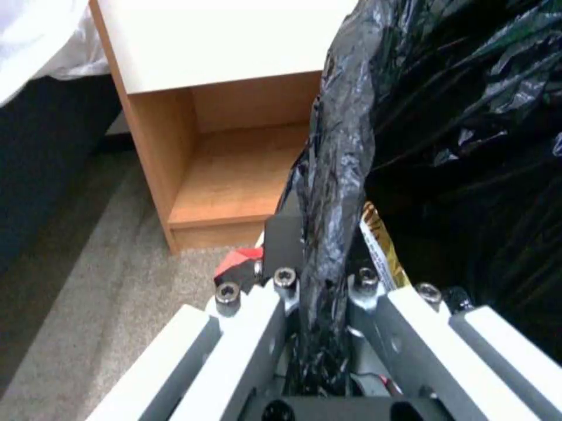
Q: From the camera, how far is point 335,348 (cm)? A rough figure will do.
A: Its depth is about 9 centimetres.
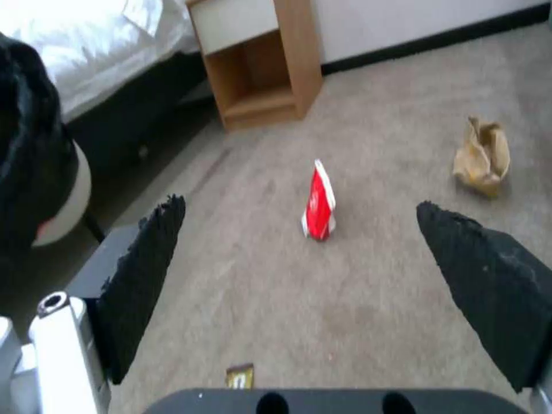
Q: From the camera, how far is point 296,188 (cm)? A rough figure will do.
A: Its depth is about 82 centimetres.
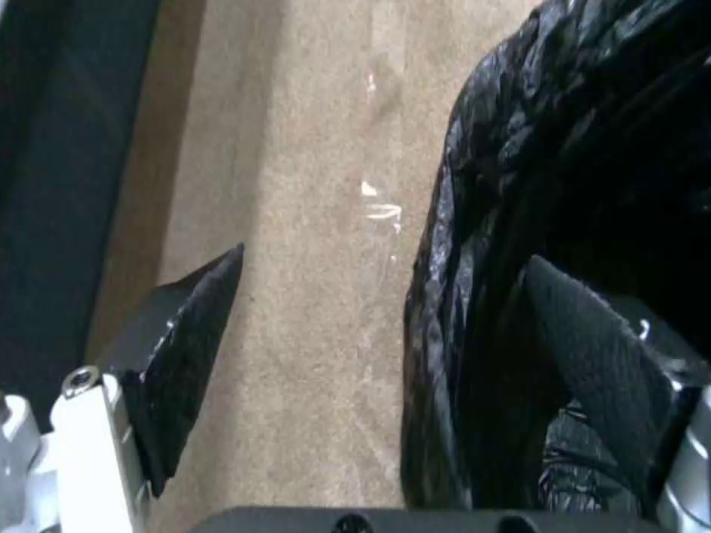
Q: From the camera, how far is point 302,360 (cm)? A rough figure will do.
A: Its depth is about 41 centimetres.
